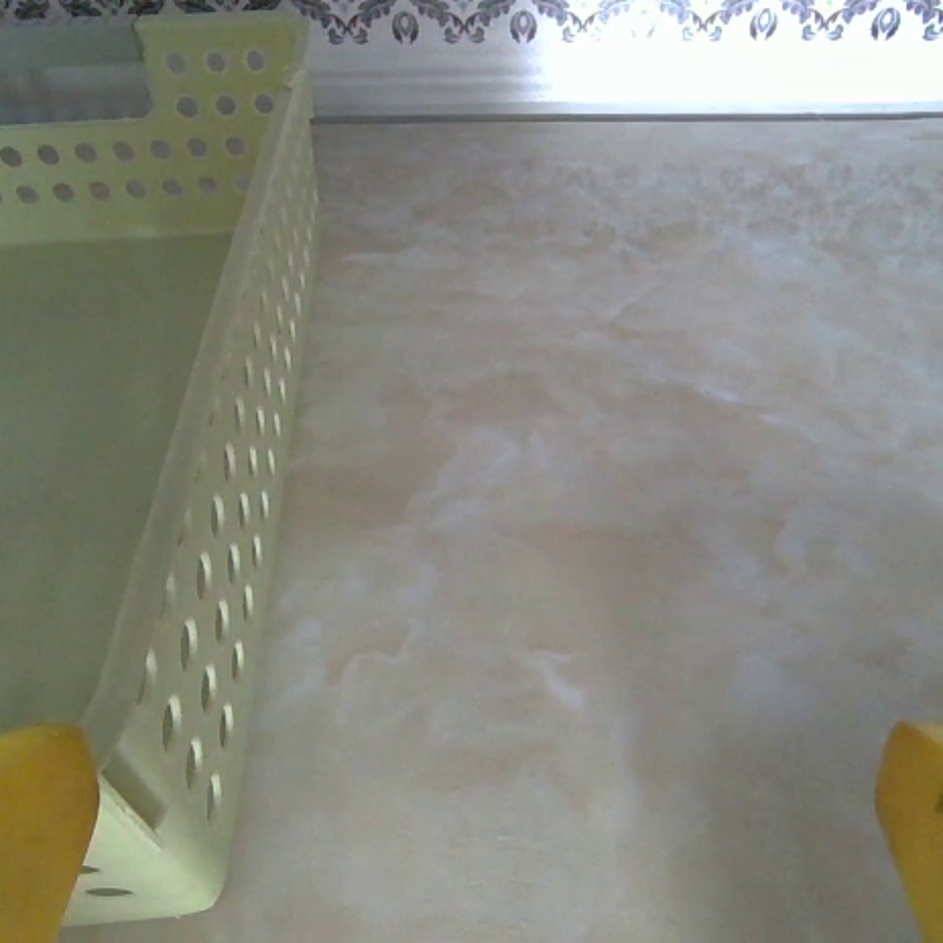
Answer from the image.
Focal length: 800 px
1. Along the horizontal axis, is the pale yellow perforated plastic basket at (x=70, y=303) right of the end effector?
(a) No (b) Yes
a
2. Would the fingertips end up beyond the pale yellow perforated plastic basket at (x=70, y=303) if the gripper moved forward exactly 12 centimeters?
(a) No (b) Yes
a
